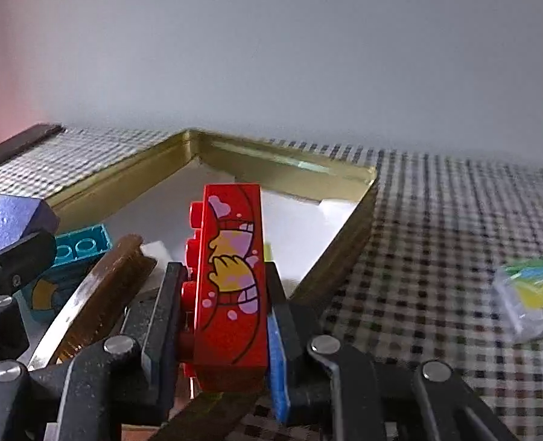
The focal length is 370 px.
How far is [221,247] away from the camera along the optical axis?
10.8 cm

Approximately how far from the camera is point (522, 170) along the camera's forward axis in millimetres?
386

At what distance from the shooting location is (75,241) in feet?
0.670

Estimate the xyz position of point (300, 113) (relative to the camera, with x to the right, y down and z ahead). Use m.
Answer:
(0.039, -0.135, 0.459)

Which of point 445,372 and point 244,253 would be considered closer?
point 445,372

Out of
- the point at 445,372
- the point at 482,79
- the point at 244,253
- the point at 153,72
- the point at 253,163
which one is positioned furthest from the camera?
the point at 153,72

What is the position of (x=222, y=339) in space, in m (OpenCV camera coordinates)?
(-0.012, 0.031, 0.093)

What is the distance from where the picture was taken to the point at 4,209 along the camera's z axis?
15.2cm

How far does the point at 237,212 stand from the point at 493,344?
0.615ft

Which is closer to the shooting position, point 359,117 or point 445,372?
point 445,372

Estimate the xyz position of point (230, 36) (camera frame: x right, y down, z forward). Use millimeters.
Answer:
(-47, -234, 430)

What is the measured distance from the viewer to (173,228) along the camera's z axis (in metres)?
0.292

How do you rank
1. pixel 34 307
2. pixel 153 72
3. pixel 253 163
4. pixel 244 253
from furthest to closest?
1. pixel 153 72
2. pixel 253 163
3. pixel 34 307
4. pixel 244 253

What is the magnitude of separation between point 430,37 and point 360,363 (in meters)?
0.406

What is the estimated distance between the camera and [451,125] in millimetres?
407

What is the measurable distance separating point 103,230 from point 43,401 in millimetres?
165

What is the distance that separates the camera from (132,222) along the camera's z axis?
11.59 inches

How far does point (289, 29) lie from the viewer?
1.330 feet

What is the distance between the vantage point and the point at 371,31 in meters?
0.379

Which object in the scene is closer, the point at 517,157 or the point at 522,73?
the point at 522,73

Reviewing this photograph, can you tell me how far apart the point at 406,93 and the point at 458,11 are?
12.2 centimetres

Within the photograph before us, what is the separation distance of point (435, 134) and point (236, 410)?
392 millimetres

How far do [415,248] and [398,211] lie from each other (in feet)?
0.177
